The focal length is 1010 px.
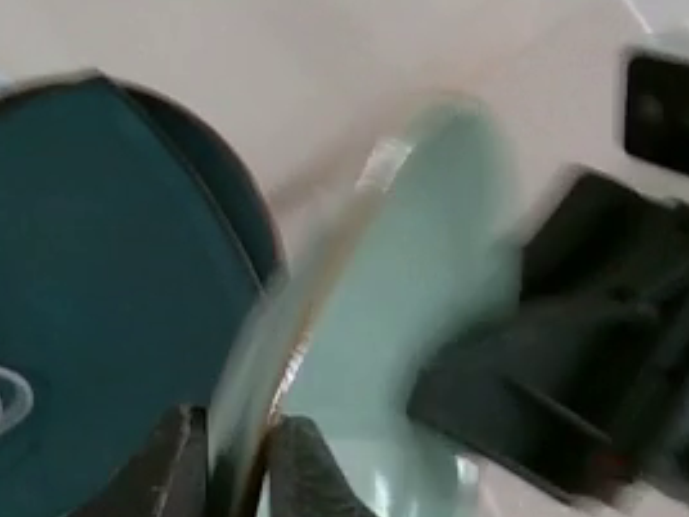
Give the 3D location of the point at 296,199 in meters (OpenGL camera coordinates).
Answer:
(-0.056, 0.066, -1.160)

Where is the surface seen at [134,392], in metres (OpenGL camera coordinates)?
(-0.098, -0.062, -0.461)

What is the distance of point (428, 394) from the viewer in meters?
0.270

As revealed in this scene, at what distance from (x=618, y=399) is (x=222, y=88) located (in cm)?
66.4

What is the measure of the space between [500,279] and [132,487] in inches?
7.97

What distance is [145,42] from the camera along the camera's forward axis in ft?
2.646

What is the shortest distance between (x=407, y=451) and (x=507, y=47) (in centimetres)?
87.2

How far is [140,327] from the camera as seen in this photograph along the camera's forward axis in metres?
0.464

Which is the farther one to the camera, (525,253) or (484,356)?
(525,253)

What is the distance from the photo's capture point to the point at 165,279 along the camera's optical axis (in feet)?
1.528

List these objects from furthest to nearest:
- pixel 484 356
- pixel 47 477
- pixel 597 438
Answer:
1. pixel 47 477
2. pixel 597 438
3. pixel 484 356

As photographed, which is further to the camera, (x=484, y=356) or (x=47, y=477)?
(x=47, y=477)

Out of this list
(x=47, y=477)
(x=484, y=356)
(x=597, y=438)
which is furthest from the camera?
(x=47, y=477)

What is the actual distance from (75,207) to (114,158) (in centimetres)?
2.9

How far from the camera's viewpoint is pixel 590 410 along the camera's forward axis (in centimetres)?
31.1

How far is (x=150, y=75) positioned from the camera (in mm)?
845

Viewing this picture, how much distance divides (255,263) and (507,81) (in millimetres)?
654

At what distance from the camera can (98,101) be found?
1.560 feet

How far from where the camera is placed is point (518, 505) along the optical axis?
988 millimetres

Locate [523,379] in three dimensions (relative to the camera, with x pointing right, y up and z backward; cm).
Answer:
(5.1, -3.5, -29.4)

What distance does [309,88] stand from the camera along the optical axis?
989mm

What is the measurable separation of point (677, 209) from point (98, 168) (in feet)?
0.874
